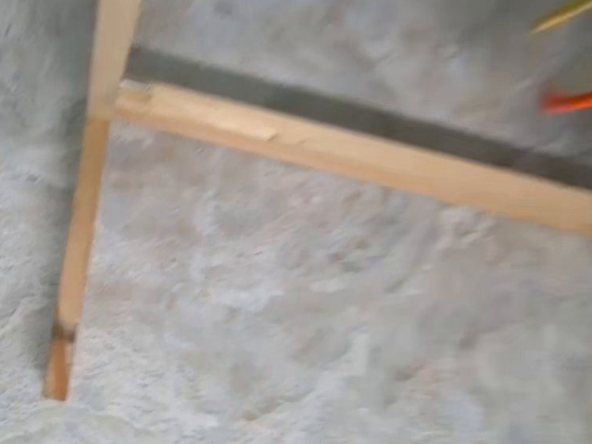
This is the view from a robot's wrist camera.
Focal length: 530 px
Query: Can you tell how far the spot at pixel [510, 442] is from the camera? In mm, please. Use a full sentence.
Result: The estimated depth of the spot at pixel [510, 442] from the camera is 349 mm.
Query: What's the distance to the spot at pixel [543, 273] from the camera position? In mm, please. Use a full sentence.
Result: Relative to the camera, the spot at pixel [543, 273] sits at a depth of 370 mm.
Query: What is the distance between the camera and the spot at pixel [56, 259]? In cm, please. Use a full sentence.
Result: Seen from the camera, the spot at pixel [56, 259] lies at a depth of 24 cm.
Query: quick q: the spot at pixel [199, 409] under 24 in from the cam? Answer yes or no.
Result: yes
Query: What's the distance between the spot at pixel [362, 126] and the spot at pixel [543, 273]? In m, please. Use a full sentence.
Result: As the crow flies, the spot at pixel [362, 126] to the spot at pixel [543, 273] is 0.13 m.
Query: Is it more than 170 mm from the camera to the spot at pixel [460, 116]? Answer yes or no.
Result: yes
